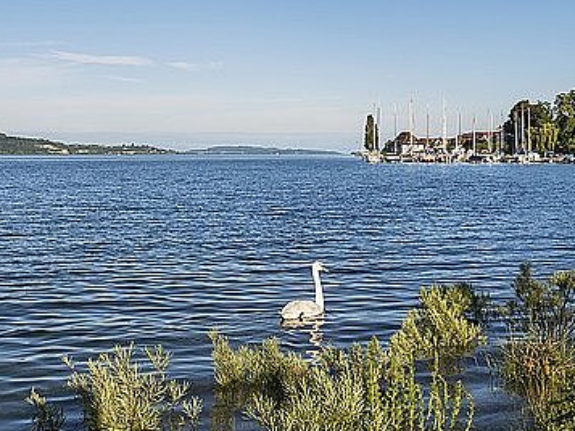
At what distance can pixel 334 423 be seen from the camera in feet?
36.9

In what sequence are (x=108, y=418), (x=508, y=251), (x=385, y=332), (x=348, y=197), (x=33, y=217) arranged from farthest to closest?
(x=348, y=197), (x=33, y=217), (x=508, y=251), (x=385, y=332), (x=108, y=418)

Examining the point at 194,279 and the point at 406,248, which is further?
the point at 406,248

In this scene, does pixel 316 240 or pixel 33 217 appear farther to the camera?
pixel 33 217

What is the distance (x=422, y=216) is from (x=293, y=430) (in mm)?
42167

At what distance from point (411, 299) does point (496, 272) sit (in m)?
6.26

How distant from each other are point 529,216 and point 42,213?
29889mm

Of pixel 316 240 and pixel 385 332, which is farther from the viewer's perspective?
pixel 316 240

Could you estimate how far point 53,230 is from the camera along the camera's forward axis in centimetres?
4536

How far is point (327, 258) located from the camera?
33.3 m

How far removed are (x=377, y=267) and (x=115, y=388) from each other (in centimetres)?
1871

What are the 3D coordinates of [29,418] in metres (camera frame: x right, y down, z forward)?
(-3.72, 2.94, 13.31)

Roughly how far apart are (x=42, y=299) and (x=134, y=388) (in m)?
12.5

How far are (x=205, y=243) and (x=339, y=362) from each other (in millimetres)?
26224

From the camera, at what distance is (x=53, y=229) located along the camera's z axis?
46260 millimetres

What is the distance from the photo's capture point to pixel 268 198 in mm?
76934

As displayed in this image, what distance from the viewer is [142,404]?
40.7ft

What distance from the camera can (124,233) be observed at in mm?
43658

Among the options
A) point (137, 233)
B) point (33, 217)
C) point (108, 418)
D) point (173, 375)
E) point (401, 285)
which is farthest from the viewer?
point (33, 217)

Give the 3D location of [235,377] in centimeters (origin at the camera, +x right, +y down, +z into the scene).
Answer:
(-80, 250, 1426)

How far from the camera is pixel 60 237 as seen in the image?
42.0 metres

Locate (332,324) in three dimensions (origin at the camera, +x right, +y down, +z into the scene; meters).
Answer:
(0.99, 2.39, 20.19)

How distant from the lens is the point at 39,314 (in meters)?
22.0
